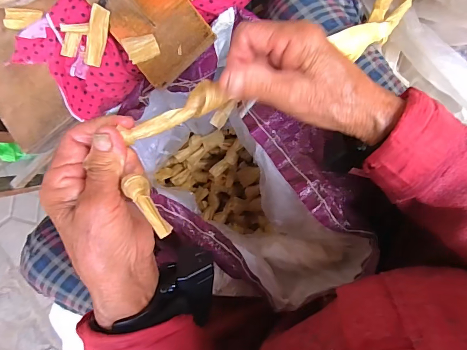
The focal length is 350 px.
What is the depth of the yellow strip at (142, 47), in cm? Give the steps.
Edge pixels: (126, 53), (157, 41)
True size ≈ 3.1 cm
Size in pixels = sqrt((157 - 126)^2 + (53 - 41)^2) = 33 px
Depth = focal length * true size / size in pixels = 350 * 3.1 / 33 = 32.9 cm
